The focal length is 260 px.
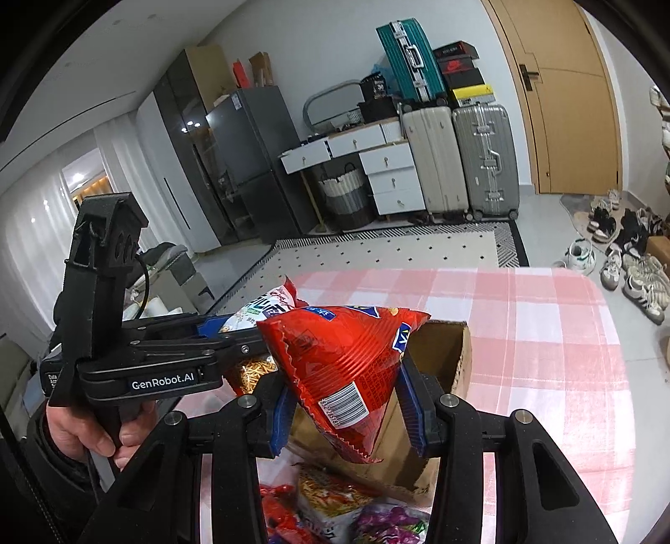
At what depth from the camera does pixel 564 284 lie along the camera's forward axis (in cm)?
35.0

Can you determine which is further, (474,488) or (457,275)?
(457,275)

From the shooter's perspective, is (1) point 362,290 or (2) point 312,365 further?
(1) point 362,290

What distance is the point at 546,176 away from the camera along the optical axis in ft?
5.269

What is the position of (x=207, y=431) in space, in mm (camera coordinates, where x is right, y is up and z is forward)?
(-47, -47, 67)

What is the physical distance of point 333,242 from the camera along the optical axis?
2.177 m

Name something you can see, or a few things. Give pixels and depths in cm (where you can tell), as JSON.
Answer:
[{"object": "red snack bag", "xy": [339, 360], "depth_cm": 9.0}, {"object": "white bag", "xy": [264, 305]}]

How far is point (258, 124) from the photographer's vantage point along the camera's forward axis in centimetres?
183.7

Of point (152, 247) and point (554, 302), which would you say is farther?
point (152, 247)

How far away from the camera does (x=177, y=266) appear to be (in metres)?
1.736

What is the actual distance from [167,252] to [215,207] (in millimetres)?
1183

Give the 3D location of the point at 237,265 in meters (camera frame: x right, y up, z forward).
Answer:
(-1.188, 0.269, 2.604)

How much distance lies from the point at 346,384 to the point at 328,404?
0.011 meters

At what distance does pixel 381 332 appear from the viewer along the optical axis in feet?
0.337

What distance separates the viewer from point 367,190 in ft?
7.002

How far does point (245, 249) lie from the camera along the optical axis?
2.901m

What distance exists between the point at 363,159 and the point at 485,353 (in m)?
1.839

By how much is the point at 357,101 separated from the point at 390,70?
0.475 meters
